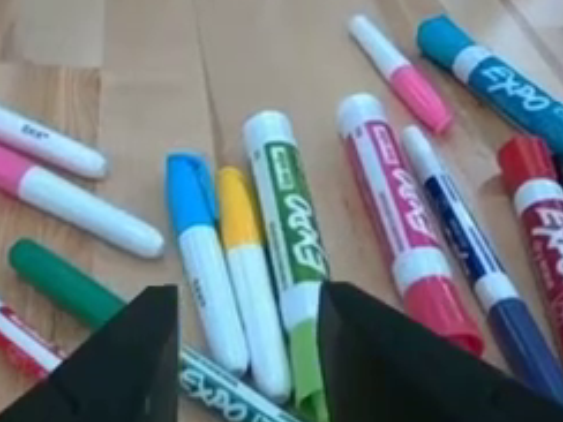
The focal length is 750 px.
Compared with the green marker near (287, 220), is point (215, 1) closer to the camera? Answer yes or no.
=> no
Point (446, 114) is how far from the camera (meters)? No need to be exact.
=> 0.31 meters.
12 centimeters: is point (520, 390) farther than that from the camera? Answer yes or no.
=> no
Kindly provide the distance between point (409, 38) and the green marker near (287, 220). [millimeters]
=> Somewhere around 174 millimeters.
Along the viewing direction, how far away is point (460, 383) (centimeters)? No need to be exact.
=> Roughly 8 centimeters.
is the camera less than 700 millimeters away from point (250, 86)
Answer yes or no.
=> yes
